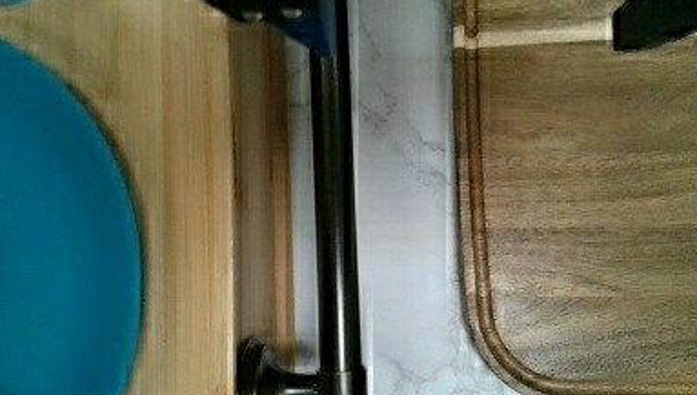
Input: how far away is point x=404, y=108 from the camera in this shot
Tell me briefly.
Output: Somewhere near 37.7 centimetres.
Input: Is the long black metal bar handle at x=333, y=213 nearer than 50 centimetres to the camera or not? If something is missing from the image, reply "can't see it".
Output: Yes.
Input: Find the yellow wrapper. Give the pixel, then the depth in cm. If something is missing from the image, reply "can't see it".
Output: can't see it
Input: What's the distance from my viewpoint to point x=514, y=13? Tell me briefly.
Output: Roughly 35.9 centimetres.
